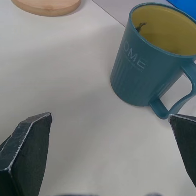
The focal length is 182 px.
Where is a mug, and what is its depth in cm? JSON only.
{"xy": [156, 62], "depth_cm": 16.5}
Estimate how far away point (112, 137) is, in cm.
20.4
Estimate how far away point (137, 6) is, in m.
0.180
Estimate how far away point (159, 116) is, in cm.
21.8
